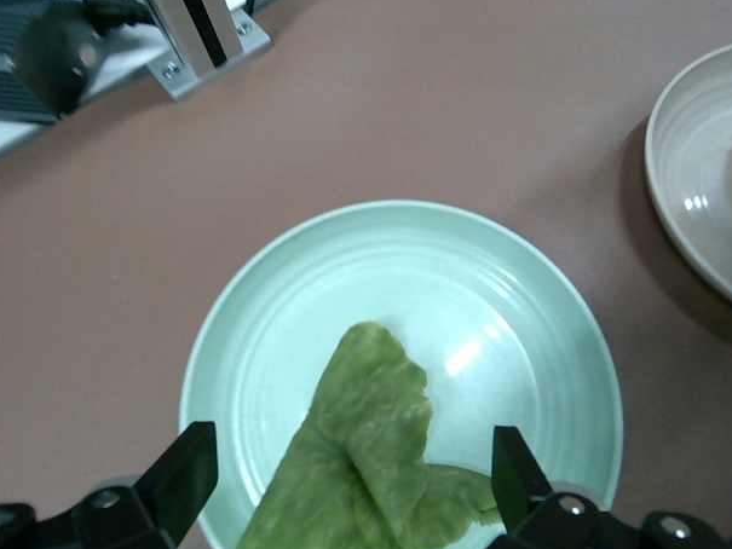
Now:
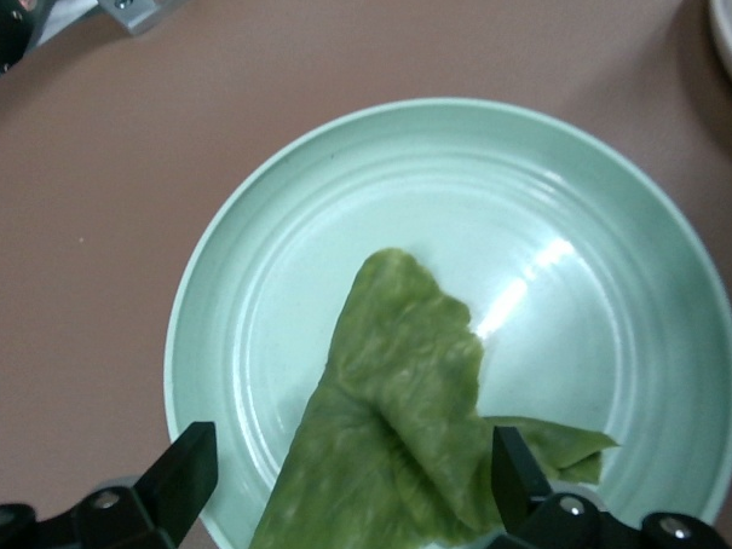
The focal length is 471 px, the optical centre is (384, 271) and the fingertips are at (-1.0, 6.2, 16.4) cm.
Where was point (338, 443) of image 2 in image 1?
[312, 474]
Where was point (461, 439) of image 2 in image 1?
[407, 480]
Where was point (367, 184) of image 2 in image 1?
[358, 260]
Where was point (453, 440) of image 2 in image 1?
[400, 481]
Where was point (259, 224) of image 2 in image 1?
[267, 286]
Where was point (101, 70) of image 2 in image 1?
[144, 128]
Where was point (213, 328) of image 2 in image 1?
[222, 369]
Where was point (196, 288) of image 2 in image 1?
[212, 336]
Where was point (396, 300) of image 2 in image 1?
[370, 364]
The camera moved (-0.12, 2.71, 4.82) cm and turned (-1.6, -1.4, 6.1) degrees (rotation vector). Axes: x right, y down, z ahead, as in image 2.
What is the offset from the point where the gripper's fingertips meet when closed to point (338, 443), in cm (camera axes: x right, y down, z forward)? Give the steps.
Same point in image 1: (312, 474)
Lens distortion: small
Without the rotation = (312, 474) rotated by (1.6, 1.4, -6.1) degrees = (345, 464)
Parallax in y = 464 − 443 = 21 px
Pixels from centre = 464 − 271 = 193 px
Depth = (focal length × move down − pixels from centre × move ahead) / parallax = (471 × 2.71 − 193 × 4.82) / 21 = (1276.41 − 930.26) / 21 = 346.15 / 21 = 16.5 cm
Right of the camera = (x − centre x) × depth / focal length = (338 − 384) × 16.5 / 471 = -1.6 cm
Down from the camera = (y − centre y) × depth / focal length = (443 − 271) × 16.5 / 471 = 6.0 cm
Offset = (right, down, depth) − fingertips = (-1.6, 6.0, 16.5) − (-1.0, 6.2, 16.4) = (-0.6, -0.2, 0.1) cm
Between the fingers? yes
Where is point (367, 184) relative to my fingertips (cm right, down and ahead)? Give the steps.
Same point in image 1: (358, 260)
Lens distortion: small
Without the rotation = (358, 260) rotated by (1.6, 1.4, -6.1) degrees = (368, 249)
Parallax in y = 249 − 184 = 65 px
Pixels from centre = 249 − 271 = -22 px
Depth = (focal length × move down − pixels from centre × move ahead) / parallax = (471 × 2.71 − (-22) × 4.82) / 65 = (1276.41 − (-106.04)) / 65 = 1382.45 / 65 = 21.3 cm
Right of the camera = (x − centre x) × depth / focal length = (367 − 384) × 21.3 / 471 = -0.8 cm
Down from the camera = (y − centre y) × depth / focal length = (184 − 271) × 21.3 / 471 = -3.9 cm
Offset = (right, down, depth) − fingertips = (-0.8, -3.9, 21.3) − (-1.0, 6.2, 16.4) = (0.2, -10.1, 4.9) cm
Between the fingers? no
